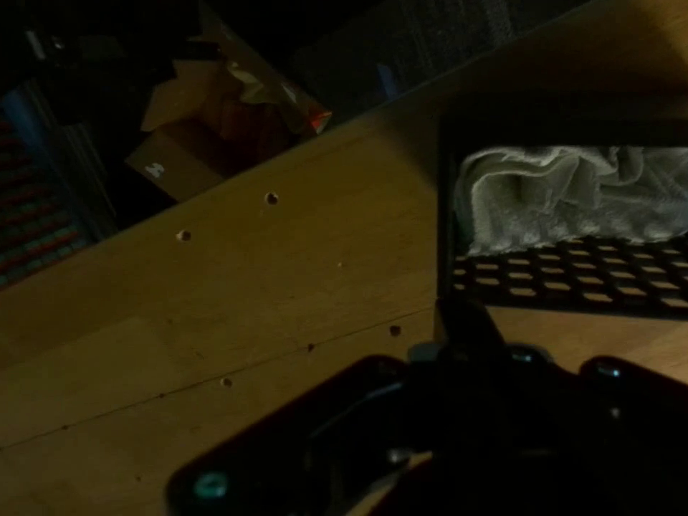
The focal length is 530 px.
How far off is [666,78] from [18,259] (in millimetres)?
1303

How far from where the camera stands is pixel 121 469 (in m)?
0.531

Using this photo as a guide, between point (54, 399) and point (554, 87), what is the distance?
514 millimetres

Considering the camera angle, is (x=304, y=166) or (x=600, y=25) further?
(x=304, y=166)

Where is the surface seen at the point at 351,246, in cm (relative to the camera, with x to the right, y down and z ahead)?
(0.6, -0.8, 37.7)

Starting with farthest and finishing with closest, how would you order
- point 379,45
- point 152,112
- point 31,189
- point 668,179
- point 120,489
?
point 31,189
point 379,45
point 152,112
point 120,489
point 668,179

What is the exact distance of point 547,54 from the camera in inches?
11.80

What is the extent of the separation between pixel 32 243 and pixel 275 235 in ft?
3.605

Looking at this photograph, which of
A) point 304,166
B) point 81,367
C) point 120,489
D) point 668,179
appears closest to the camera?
point 668,179

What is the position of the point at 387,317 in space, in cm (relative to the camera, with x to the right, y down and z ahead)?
(3.2, 4.4, 38.8)

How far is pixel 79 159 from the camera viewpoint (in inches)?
56.45

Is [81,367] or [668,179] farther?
[81,367]

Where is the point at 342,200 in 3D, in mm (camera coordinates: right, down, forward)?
(-1, -40, 366)

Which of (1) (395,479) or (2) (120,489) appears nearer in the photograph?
(1) (395,479)

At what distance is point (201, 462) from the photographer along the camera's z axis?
0.092 meters

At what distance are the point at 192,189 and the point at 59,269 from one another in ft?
2.468

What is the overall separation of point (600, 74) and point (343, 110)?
1.030 meters

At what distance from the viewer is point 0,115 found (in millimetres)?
1312

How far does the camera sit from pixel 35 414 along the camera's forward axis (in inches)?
21.08

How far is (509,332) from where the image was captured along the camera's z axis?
1.204 feet

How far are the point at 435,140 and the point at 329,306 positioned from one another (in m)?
0.147

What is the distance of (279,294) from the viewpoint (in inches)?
16.04

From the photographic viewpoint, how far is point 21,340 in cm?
50.1
